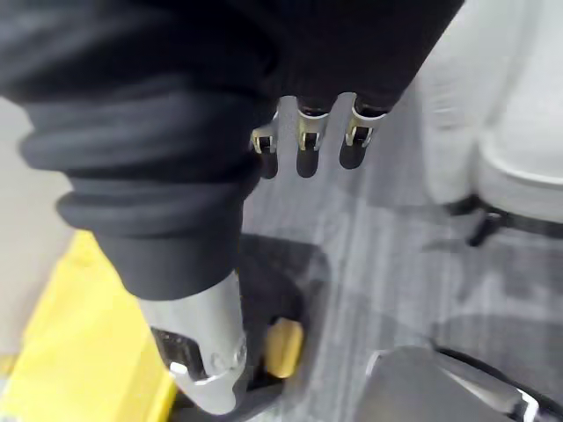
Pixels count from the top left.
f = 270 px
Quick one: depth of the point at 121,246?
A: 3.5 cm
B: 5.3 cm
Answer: B: 5.3 cm
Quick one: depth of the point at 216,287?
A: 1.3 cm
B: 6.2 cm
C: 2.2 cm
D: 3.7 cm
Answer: B: 6.2 cm
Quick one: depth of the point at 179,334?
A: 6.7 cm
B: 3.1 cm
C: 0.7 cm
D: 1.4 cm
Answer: A: 6.7 cm
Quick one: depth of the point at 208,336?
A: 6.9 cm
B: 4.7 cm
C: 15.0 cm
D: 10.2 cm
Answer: A: 6.9 cm
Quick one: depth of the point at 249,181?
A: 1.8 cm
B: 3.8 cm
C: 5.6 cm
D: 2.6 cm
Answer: C: 5.6 cm
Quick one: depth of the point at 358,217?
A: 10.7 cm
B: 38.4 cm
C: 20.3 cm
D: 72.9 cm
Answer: D: 72.9 cm
